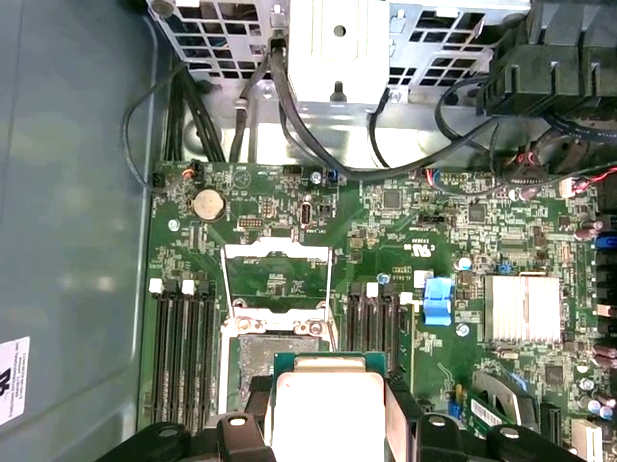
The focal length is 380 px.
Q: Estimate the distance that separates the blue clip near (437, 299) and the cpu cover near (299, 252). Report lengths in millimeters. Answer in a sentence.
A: They're about 96 mm apart.
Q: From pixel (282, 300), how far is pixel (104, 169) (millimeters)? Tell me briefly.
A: approx 130 mm
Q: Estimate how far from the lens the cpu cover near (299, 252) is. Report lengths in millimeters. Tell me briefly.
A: Estimated at 256 mm.
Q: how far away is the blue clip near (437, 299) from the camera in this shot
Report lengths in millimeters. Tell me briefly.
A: Maybe 250 mm.
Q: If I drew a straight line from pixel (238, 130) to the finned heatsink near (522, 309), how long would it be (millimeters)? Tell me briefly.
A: About 226 mm, straight-line.
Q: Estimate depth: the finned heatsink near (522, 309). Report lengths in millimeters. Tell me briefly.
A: Approximately 242 mm.
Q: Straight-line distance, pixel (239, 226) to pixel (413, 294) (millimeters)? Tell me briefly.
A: 125 mm or so.
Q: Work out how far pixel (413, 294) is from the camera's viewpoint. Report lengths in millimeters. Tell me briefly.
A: Approximately 254 mm.
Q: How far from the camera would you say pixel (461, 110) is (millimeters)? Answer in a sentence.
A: I'd say 280 mm.
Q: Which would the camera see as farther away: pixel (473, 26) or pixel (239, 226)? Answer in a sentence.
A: That would be pixel (239, 226).
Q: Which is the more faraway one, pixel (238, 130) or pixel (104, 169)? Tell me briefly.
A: Looks like pixel (238, 130).
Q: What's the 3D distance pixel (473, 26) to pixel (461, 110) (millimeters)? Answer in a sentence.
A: It comes to 84 mm.
